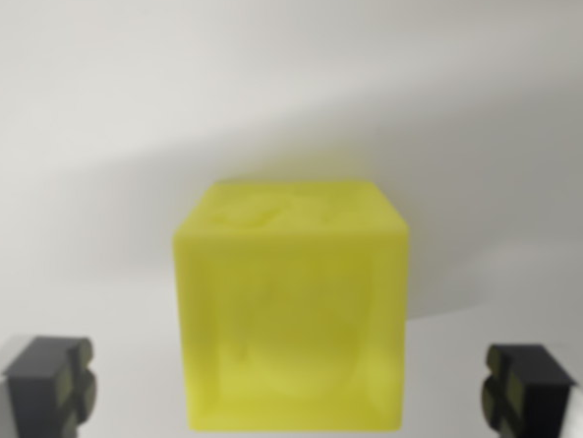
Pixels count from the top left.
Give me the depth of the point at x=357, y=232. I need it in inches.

4.4 inches.

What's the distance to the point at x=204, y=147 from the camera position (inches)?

6.2 inches.

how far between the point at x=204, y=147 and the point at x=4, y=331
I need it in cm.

9.8 centimetres.

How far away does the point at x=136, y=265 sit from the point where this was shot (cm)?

16.9 centimetres.

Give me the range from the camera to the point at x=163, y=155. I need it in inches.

6.3 inches.

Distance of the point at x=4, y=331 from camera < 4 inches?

No.

